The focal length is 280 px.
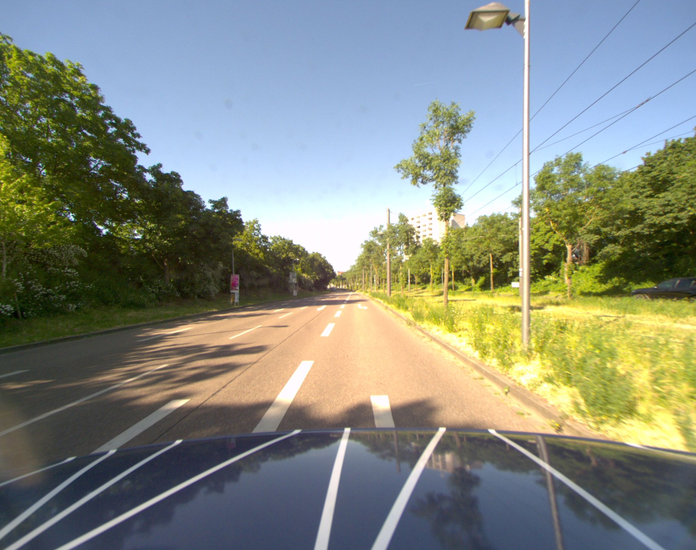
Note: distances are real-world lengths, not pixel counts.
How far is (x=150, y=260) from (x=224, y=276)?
35.2 feet

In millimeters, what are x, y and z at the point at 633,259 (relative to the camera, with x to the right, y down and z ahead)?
(31021, -1618, 30627)

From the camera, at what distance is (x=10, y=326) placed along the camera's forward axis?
10.8 meters

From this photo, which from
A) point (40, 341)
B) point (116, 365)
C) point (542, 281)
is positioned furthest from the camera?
point (542, 281)

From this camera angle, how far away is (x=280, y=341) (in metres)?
8.87

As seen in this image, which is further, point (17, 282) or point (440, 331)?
point (17, 282)

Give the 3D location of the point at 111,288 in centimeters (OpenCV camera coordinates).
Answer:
(-1452, 85, 1715)

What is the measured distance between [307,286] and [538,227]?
44934mm

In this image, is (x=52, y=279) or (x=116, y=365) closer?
(x=116, y=365)

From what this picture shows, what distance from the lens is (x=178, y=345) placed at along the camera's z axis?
29.0 feet

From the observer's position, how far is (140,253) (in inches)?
1002

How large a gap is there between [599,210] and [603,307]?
7.76 metres

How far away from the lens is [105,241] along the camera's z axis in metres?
18.4

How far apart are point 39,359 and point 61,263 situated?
34.8 ft

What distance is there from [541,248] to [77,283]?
44.7 meters

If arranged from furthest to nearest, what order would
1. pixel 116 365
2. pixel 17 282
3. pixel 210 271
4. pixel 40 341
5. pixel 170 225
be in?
1. pixel 210 271
2. pixel 170 225
3. pixel 17 282
4. pixel 40 341
5. pixel 116 365

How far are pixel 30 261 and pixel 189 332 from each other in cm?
992

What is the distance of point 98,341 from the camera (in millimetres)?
10228

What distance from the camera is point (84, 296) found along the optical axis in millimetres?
14479

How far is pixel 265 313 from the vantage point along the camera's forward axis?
18.4 m

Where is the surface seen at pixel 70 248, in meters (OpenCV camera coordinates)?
(-14.93, -1.43, 15.16)

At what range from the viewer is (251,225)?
3396 cm

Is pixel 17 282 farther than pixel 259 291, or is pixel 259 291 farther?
pixel 259 291
